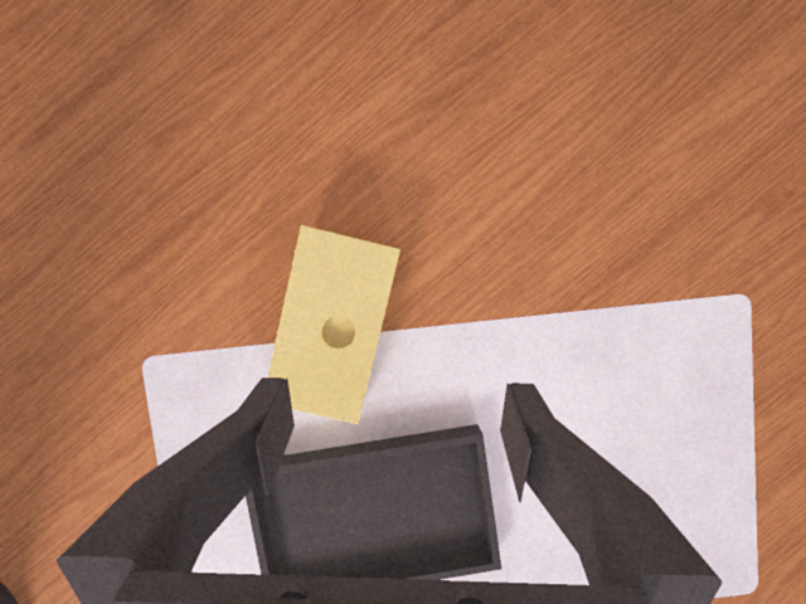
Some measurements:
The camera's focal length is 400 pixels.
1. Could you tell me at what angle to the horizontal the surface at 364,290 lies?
0 degrees.
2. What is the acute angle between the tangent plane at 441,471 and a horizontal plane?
0 degrees.
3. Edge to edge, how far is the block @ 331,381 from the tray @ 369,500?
2.3 cm.
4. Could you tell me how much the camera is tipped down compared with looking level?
85 degrees.
